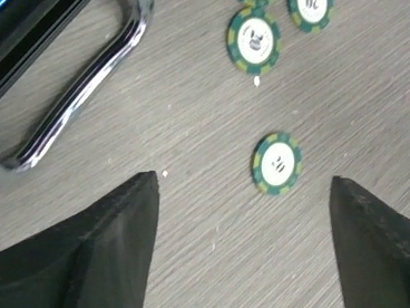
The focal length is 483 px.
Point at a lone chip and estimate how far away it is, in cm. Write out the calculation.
Location: (275, 163)
Edges: (275, 132), (275, 194)
Span in pixels = 194 - 132 = 62 px
Actual span: about 4.0 cm
Depth = focal length * actual span / span in pixels = 483 * 4.0 / 62 = 31.2 cm
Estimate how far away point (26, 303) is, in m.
0.06
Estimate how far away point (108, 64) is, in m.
0.23
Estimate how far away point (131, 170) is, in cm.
25.1
